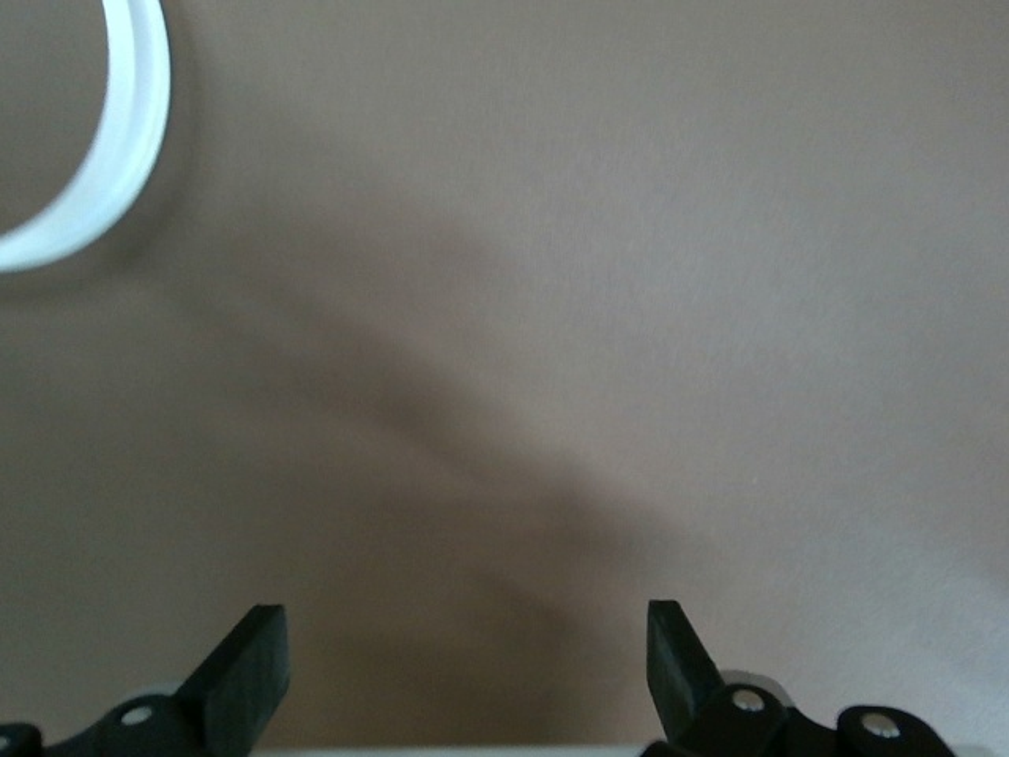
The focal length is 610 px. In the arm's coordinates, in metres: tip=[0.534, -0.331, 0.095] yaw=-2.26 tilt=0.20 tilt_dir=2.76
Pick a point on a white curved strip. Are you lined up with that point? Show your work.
White curved strip: at (114, 172)
Going straight down, the gripper lands at: (470, 473)
Gap right in the image ≈ -0.116 m
Gap up in the image ≈ 0.120 m
Image right, in the arm's axes = (cos(yaw), sin(yaw)) = (cos(-2.26), sin(-2.26)) = (-0.636, -0.772)
Image up, in the arm's axes = (-sin(yaw), cos(yaw)) = (0.772, -0.636)
Move = gap right × image right + gap up × image up = -0.116 × (-0.636, -0.772) + 0.120 × (0.772, -0.636) = (0.166, 0.013) m
Target = tip + move = (0.534, -0.331) + (0.166, 0.013) = (0.700, -0.318) m
Distance to move = √(0.166² + 0.013²) = 0.167 m
Lined up (within 0.02 m)? 0.167 ≥ 0.02, so no
